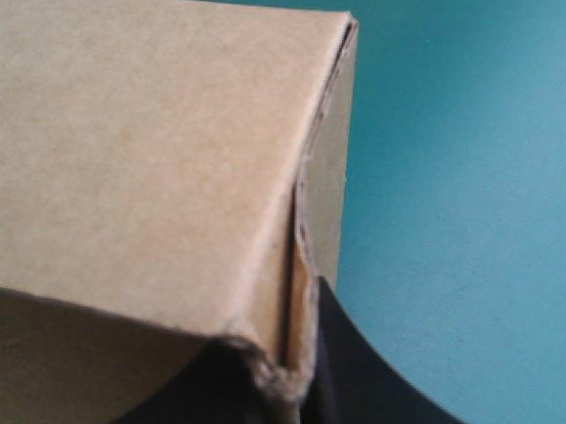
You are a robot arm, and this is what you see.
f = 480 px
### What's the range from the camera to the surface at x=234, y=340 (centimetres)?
About 7.4 centimetres.

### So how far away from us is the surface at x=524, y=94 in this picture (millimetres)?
About 343 millimetres.

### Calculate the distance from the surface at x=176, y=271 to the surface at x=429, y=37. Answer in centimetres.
About 36.6 centimetres.

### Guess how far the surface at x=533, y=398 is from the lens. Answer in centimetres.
About 23.8 centimetres.

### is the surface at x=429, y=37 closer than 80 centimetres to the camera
Yep.

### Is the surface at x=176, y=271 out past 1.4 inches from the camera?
Yep.

